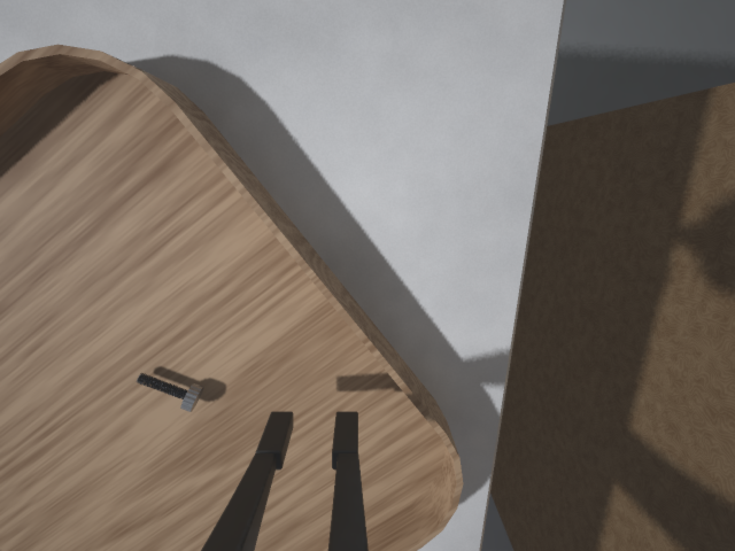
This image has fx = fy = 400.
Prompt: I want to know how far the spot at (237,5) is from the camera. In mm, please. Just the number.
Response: 152

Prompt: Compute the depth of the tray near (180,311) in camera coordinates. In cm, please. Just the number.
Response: 18.0

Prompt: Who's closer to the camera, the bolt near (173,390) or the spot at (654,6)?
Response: bolt near (173,390)

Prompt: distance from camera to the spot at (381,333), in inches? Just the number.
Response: 7.4

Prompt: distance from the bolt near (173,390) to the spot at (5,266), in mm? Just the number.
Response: 90

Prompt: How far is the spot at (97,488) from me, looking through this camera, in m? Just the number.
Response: 0.204

